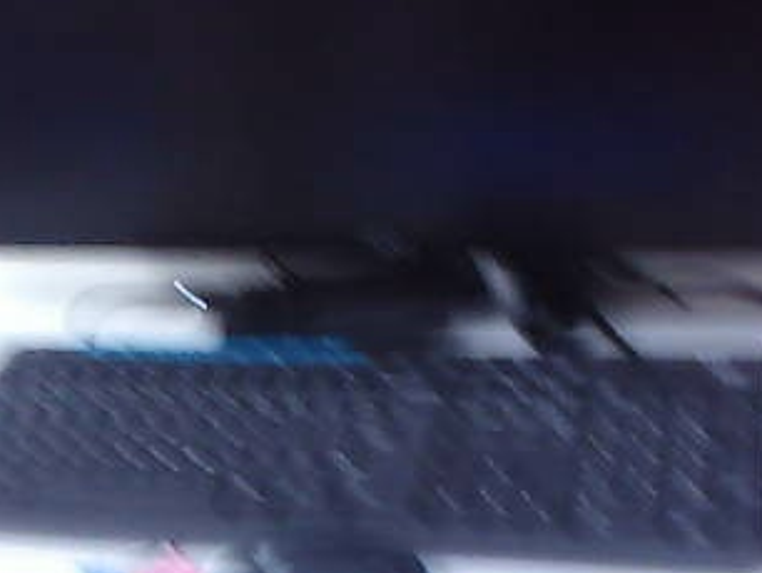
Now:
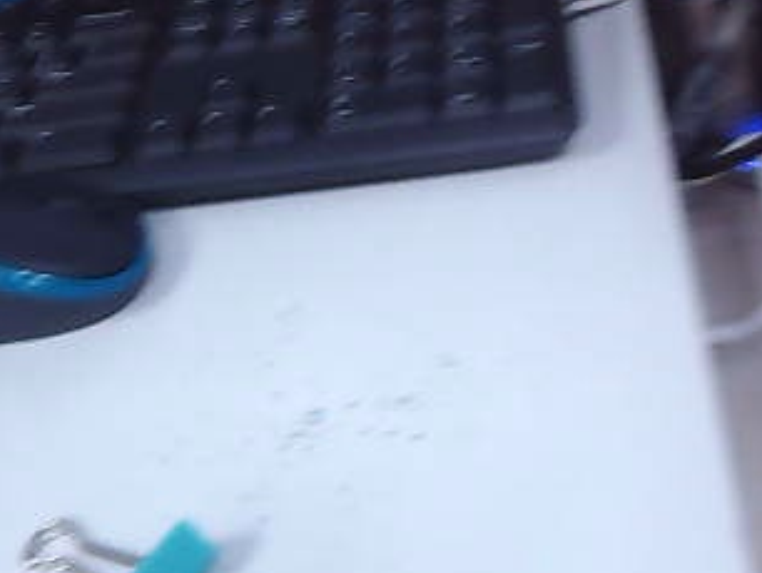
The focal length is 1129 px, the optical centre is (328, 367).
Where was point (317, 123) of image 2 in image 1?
[567, 514]
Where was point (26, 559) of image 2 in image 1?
out of view
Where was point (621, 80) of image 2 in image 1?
out of view
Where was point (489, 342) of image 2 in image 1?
out of view
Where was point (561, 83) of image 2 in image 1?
[761, 524]
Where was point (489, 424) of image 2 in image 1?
out of view
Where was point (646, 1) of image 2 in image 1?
out of view
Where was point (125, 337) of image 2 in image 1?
out of view
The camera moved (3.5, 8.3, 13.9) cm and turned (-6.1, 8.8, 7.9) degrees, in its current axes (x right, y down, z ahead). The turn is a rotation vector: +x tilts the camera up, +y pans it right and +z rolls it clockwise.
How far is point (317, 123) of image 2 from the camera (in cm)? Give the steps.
Match in image 1: (567, 514)
Lens distortion: small
Corrected for the turn = (567, 514) rotated by (6.1, -8.8, -7.9) degrees = (399, 370)
Parallax in y = 370 − 123 = 247 px
Pixels from centre = 370 − 367 = 3 px
Depth = (focal length × move down − pixels from centre × move ahead) / parallax = (1129 × 8.3 − 3 × 13.9) / 247 = (9370.7 − 41.7) / 247 = 9329 / 247 = 37.8 cm
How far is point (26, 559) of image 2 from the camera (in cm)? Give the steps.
Match in image 1: out of view, so can't triangulate
Depth ≈ 27.0 cm
